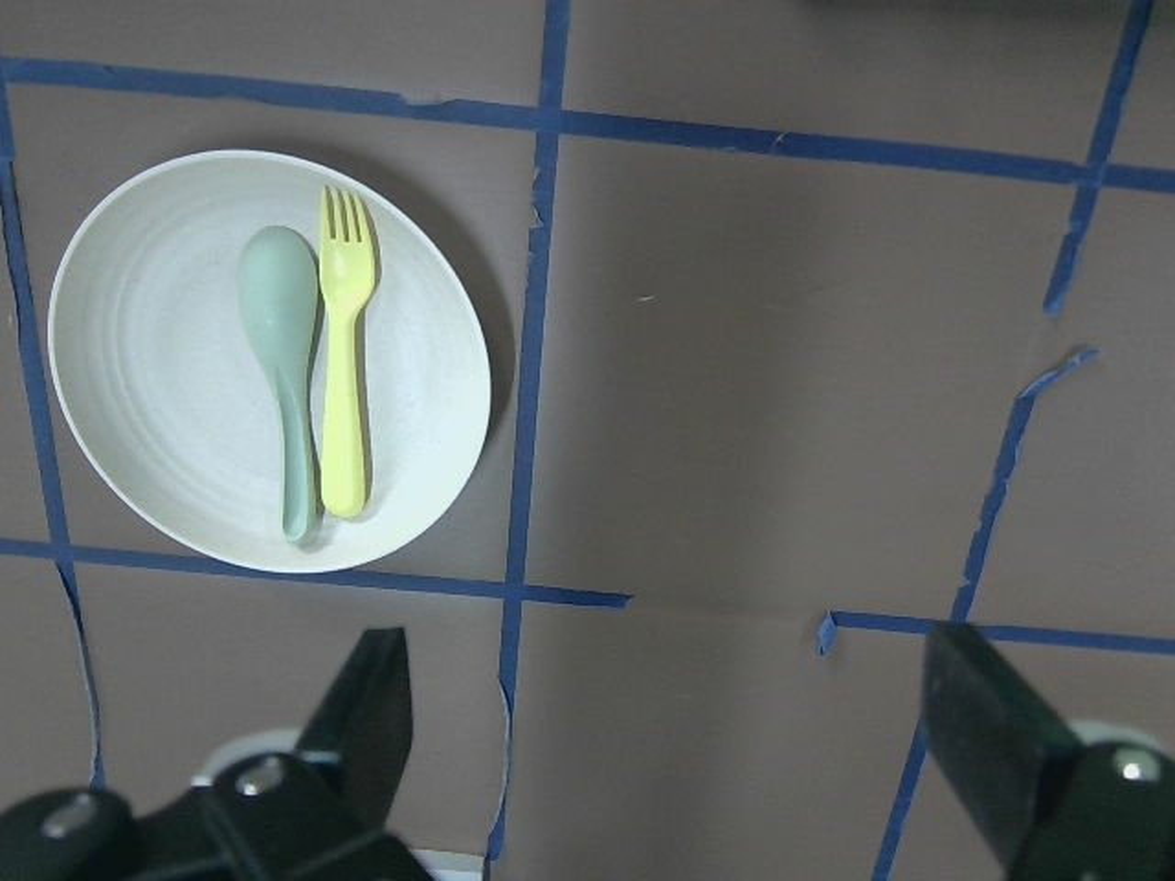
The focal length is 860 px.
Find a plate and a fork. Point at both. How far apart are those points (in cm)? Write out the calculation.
Plate: at (169, 408), depth ≈ 41.4 cm
Fork: at (344, 234), depth ≈ 37.5 cm
Offset in the image plane ≈ 12.2 cm
Depth offset = 41.4 - 37.5 = 3.9 cm
Straight-line distance = √(offset in the image plane² + depth offset²) = √(12.2² + 3.9²) = 12.8 cm
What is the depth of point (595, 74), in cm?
36.1
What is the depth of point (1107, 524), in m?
0.436
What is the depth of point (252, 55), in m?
0.360
